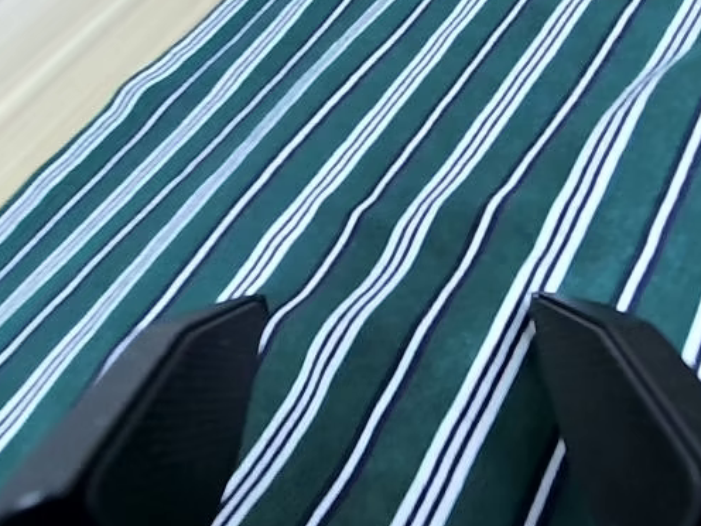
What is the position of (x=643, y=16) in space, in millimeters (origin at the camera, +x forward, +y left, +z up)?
(146, -99, 83)

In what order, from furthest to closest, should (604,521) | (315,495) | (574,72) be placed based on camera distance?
(574,72) > (315,495) > (604,521)

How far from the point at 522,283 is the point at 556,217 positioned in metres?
0.02

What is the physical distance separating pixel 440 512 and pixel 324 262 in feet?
0.23

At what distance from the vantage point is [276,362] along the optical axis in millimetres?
111

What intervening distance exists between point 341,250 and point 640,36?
0.400 feet

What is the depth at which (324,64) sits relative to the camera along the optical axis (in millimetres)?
177

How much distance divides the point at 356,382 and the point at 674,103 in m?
0.12

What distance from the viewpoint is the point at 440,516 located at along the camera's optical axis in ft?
0.28

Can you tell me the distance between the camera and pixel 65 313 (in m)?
0.14

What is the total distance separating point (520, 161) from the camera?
12.6 cm

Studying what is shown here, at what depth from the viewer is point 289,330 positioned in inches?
4.55

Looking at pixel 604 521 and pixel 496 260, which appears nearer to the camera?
pixel 604 521

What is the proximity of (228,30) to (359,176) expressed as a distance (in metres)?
0.12

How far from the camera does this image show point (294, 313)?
0.12 meters

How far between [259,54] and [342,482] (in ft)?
0.58

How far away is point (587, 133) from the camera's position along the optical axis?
125 millimetres

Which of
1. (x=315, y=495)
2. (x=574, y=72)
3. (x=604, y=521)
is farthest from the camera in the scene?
(x=574, y=72)

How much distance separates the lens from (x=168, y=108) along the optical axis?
191 millimetres

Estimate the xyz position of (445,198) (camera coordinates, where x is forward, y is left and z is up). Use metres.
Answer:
(0.126, -0.028, 0.019)

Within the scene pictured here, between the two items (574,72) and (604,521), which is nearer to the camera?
(604,521)

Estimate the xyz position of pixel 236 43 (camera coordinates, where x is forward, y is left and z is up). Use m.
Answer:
(0.204, 0.052, 0.100)

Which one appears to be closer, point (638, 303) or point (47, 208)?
point (638, 303)
